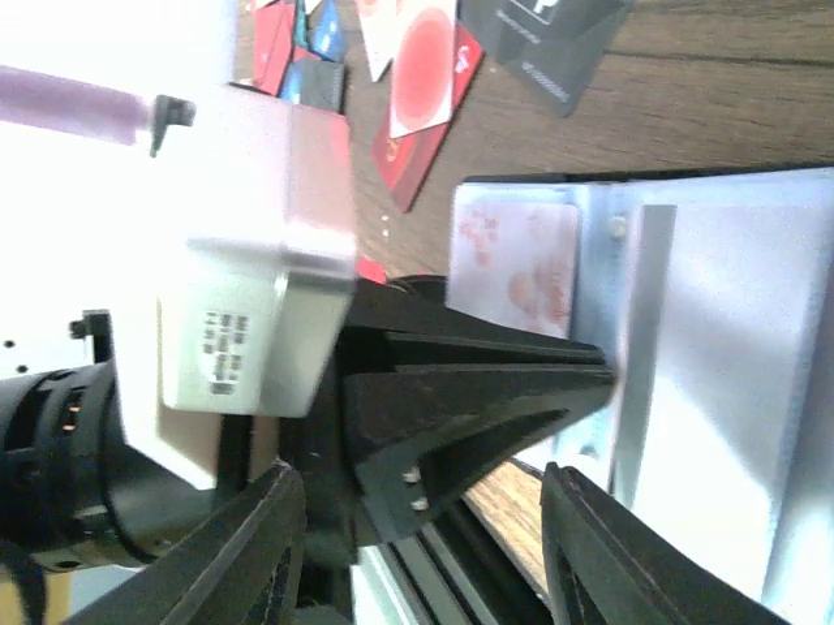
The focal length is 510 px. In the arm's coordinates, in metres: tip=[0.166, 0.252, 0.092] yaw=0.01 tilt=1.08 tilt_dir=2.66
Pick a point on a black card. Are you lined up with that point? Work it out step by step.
Black card: at (551, 42)
Spot straight below the gripper: (680, 439)
Offset right in the image ≈ -0.043 m
Offset up in the image ≈ 0.124 m
Image right, in the arm's axes = (cos(yaw), sin(yaw)) = (cos(0.01), sin(0.01)) = (1.000, 0.010)
Image up, in the arm's axes = (-sin(yaw), cos(yaw)) = (-0.010, 1.000)
Move = offset right * image right + offset up * image up = -0.043 * (1.000, 0.010) + 0.124 * (-0.010, 1.000) = (-0.044, 0.124) m
Goal = tip + move = (0.166, 0.252) + (-0.044, 0.124) = (0.122, 0.376) m
Distance to move = sqrt((-0.044)^2 + 0.124^2) = 0.132 m
Lined up (within 0.02 m)? 0.132 >= 0.02, so no
